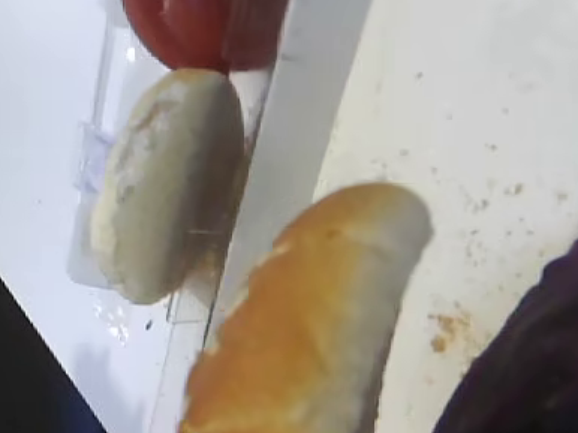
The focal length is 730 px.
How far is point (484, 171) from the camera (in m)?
0.20
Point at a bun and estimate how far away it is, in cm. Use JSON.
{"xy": [175, 156], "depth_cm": 24.4}
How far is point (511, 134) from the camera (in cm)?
19.3
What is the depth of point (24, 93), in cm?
51.7
